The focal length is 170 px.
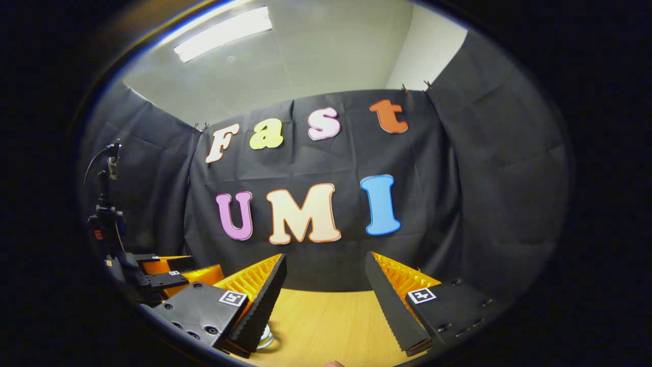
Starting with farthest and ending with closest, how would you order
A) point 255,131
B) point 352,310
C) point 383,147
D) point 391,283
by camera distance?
1. point 255,131
2. point 383,147
3. point 352,310
4. point 391,283

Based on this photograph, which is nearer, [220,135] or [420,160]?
[420,160]

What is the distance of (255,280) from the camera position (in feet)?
0.308

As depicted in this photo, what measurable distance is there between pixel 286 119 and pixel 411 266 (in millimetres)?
1248

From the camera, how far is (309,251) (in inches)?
29.97

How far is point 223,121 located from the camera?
1.127 m

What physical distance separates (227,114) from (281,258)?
365.0cm

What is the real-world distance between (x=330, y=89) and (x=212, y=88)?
6.917 ft

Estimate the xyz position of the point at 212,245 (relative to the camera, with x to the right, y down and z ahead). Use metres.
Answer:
(-0.764, 0.441, 0.835)

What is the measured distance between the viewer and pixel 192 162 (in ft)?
3.321

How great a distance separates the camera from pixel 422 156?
0.754m

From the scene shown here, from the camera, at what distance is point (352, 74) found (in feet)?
6.182

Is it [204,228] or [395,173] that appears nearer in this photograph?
[395,173]

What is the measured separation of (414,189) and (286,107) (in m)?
1.041

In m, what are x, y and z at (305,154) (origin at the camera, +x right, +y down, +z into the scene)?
(-0.115, -0.217, 0.896)

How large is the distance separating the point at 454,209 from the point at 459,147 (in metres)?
0.387

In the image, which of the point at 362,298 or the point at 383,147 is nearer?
the point at 362,298

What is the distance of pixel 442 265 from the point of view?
622 millimetres

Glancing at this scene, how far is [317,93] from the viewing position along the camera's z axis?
2330 millimetres

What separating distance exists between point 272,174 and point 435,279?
1.153 m

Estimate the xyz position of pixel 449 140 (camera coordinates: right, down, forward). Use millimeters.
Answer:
(736, -318, 724)

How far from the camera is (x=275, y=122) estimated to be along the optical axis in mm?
992

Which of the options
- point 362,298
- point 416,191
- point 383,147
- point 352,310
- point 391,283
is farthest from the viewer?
point 383,147
